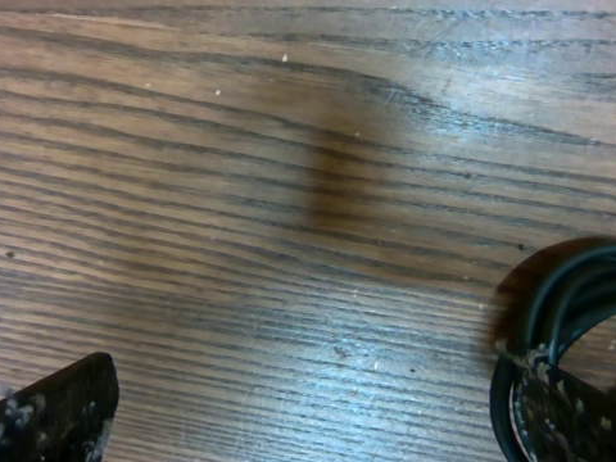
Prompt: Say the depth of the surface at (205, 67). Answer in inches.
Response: 4.3 inches

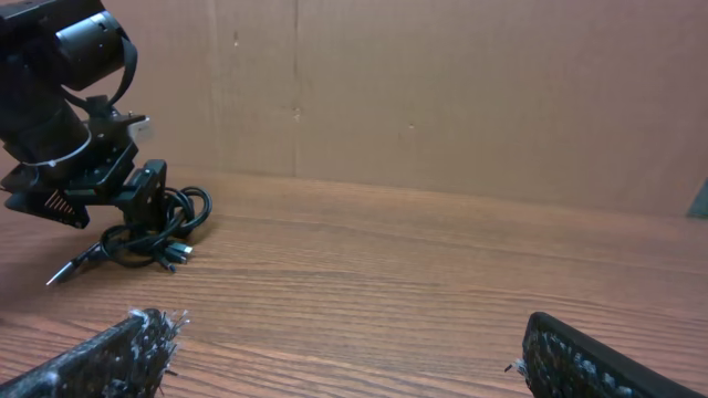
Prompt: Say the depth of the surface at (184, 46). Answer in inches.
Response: 22.9 inches

